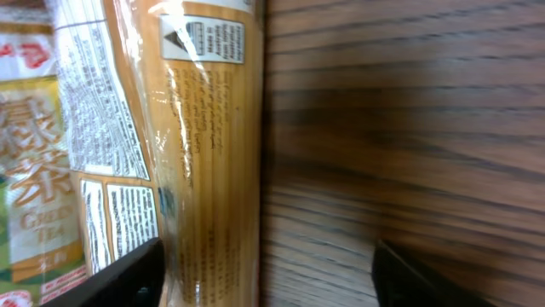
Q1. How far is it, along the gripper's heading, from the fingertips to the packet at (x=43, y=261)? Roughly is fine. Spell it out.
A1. eleven millimetres

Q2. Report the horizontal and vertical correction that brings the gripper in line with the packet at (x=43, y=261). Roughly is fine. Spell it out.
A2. ninety-three millimetres left, sixteen millimetres down

